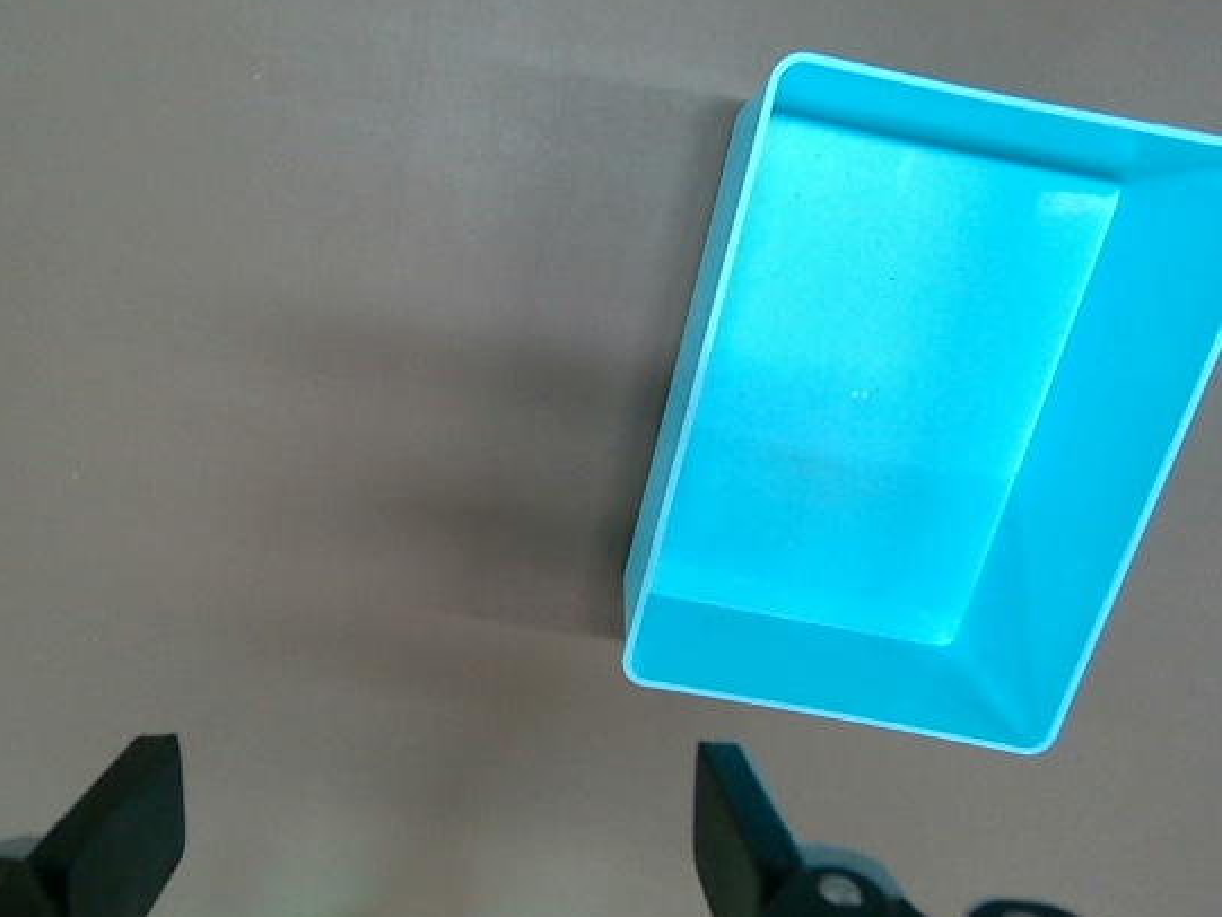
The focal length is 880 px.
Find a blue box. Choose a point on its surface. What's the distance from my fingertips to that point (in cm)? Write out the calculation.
Where the fingertips would meet: at (447, 764), depth ≈ 16.4 cm
Blue box: at (947, 351), depth ≈ 51.6 cm
Ahead = object depth − fingertip depth = 51.6 − 16.4 = 35.2 cm
Right of the fingertips ≈ 27.3 cm
Down from the fingertips ≈ -11.6 cm
Distance = √(ahead² + right² + down²) = √(35.2² + 27.3² + (-11.6)²) = 46.0 cm
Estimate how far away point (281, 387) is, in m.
0.53
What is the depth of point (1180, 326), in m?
0.43
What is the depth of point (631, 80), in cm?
47.8
